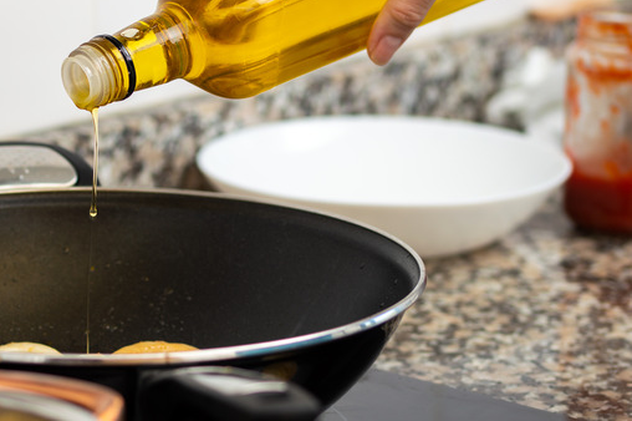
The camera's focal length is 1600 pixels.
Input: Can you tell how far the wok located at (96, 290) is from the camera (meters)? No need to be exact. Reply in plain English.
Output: The wok located at (96, 290) is at a depth of 0.74 meters.
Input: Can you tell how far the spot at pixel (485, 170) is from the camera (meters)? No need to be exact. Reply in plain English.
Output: The spot at pixel (485, 170) is at a depth of 1.02 meters.
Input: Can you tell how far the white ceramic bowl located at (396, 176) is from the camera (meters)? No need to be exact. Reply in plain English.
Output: The white ceramic bowl located at (396, 176) is at a depth of 1.03 meters.
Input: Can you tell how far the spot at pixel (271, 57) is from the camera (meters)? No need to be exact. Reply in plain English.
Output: The spot at pixel (271, 57) is at a depth of 0.71 meters.
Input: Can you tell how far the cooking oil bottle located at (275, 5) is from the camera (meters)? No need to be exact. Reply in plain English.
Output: The cooking oil bottle located at (275, 5) is at a depth of 0.70 meters.
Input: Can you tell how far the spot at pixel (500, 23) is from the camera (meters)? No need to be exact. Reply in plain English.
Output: The spot at pixel (500, 23) is at a depth of 1.34 meters.
